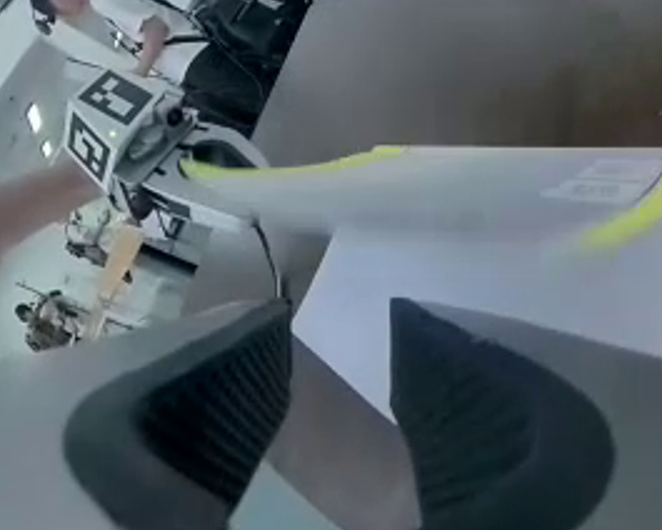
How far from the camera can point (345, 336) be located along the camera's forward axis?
1.087 ft

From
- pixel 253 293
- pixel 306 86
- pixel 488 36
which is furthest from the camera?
pixel 306 86

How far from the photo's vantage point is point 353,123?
0.424 m

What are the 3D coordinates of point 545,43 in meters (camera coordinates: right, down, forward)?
(0.171, -0.158, 0.231)

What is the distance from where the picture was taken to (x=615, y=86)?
184mm

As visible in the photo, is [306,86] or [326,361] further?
[306,86]

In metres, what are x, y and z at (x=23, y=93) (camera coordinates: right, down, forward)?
(-3.660, -1.673, 3.398)

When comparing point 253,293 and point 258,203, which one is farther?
point 253,293

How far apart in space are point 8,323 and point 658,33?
19.037 feet

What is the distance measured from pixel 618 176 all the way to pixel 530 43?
0.471 feet

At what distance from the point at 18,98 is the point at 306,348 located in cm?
493.9

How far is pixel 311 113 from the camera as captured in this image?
536 millimetres

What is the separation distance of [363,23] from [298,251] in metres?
0.369

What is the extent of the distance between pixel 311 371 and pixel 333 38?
1.739 feet

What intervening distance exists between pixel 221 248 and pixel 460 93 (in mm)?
468

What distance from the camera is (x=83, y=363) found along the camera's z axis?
0.070 meters

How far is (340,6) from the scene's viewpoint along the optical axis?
0.606 meters

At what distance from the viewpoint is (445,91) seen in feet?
1.021

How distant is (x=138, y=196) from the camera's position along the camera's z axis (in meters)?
0.314

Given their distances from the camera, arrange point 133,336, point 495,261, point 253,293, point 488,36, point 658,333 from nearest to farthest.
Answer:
point 133,336
point 658,333
point 495,261
point 488,36
point 253,293

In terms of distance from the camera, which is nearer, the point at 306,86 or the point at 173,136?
the point at 173,136

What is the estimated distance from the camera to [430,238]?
0.912ft

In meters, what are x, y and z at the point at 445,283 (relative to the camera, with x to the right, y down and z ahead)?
(0.077, 0.015, 0.258)
